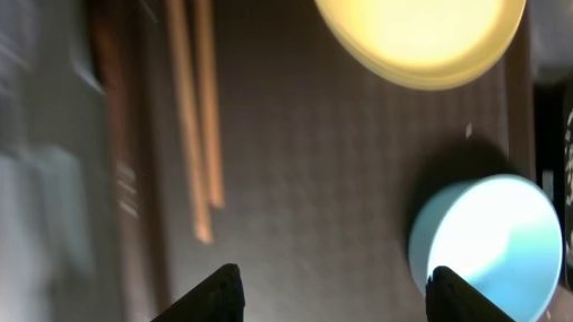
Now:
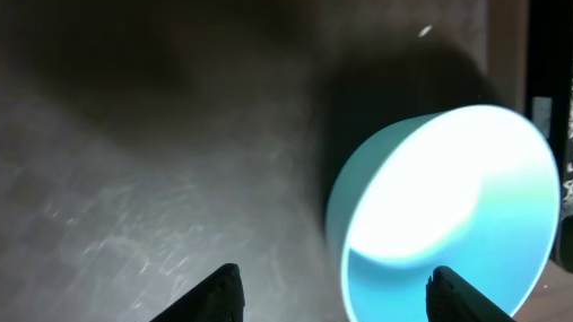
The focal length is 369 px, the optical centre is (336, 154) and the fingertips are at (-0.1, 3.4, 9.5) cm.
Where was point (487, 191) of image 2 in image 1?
[514, 235]
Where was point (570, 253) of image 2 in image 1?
out of view
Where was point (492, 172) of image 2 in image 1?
[516, 222]
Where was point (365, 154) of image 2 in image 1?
[432, 205]
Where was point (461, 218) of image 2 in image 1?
[498, 254]
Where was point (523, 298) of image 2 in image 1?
[538, 312]
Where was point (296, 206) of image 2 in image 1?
[389, 239]
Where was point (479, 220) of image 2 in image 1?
[509, 256]
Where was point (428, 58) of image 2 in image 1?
[472, 148]
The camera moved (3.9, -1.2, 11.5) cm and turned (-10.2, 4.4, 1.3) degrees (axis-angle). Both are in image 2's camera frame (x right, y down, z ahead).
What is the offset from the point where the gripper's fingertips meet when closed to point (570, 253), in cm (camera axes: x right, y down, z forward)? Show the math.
In image 1: out of view, so can't triangulate
Estimated depth ≈ 23.3 cm
Right of the camera ≈ 15.0 cm
Down from the camera ≈ 6.4 cm
Offset = (right, down, depth) - fingertips = (15.0, 6.4, 23.3) - (-0.1, 3.4, 9.5) = (15.1, 3.0, 13.8) cm
Between the fingers? no
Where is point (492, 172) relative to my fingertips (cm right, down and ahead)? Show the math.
In image 1: (516, 222)
Lens distortion: small
Corrected for the turn = (516, 222) rotated by (10.2, -4.4, -1.3) degrees = (480, 151)
Shift in y = 151 - 172 = -21 px
Pixels from centre = 151 - 154 = -3 px
Depth = (focal length * move down - pixels from centre * move ahead) / shift = (369 * (-1.2) - (-3) * 11.5) / (-21) = (-442.8 - (-34.5)) / (-21) = -408.3 / (-21) = 19.4 cm
Right of the camera = (x - centre x) * depth / focal length = (492 - 336) * 19.4 / 369 = 8.2 cm
Down from the camera = (y - centre y) * depth / focal length = (172 - 154) * 19.4 / 369 = 0.9 cm
Offset = (right, down, depth) - fingertips = (8.2, 0.9, 19.4) - (-0.1, 3.4, 9.5) = (8.3, -2.5, 9.9) cm
Between the fingers? no
